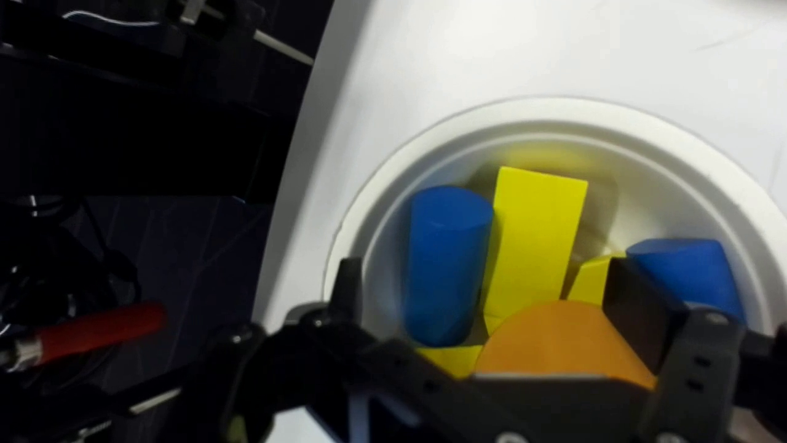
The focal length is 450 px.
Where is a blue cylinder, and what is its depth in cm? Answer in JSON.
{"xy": [446, 270], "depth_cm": 16.2}
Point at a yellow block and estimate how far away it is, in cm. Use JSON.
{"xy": [535, 239], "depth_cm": 16.6}
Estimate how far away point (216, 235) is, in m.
1.199
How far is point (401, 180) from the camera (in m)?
0.168
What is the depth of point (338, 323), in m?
0.113
